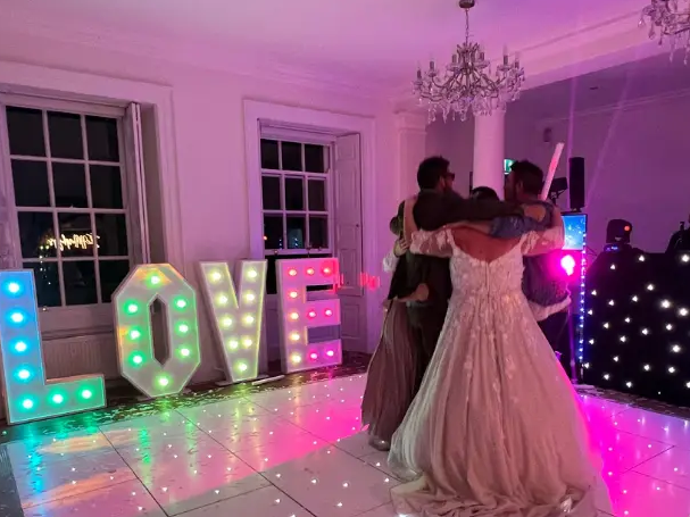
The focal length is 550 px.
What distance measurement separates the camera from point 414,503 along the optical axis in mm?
2317

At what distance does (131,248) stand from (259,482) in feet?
8.95

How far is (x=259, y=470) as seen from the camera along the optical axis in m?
2.89

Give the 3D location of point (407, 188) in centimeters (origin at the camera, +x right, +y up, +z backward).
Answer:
(72, 73, -620)

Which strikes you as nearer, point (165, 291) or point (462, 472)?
point (462, 472)

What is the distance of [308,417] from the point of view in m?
3.76

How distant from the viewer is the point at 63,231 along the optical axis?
15.0ft

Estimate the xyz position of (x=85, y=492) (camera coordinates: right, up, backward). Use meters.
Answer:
(-1.29, -1.19, -2.74)

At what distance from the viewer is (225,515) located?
2.42 meters

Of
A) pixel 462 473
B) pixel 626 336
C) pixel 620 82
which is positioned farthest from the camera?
pixel 620 82

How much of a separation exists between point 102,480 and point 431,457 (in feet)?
5.74

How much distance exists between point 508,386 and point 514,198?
3.08ft

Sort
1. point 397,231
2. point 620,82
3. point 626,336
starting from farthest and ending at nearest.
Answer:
point 620,82 > point 626,336 > point 397,231

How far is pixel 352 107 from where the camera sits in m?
5.80

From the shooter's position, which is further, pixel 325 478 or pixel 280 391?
pixel 280 391

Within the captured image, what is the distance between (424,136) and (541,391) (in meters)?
4.34

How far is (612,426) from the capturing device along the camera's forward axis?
3368 millimetres

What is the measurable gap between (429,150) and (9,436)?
17.0 feet

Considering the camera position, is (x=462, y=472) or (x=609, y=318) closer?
(x=462, y=472)

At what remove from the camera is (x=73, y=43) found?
4.41 metres

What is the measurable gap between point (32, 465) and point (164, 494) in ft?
3.14

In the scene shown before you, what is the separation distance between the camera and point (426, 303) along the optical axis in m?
2.99

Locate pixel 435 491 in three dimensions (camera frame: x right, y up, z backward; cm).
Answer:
(43, -109, -241)
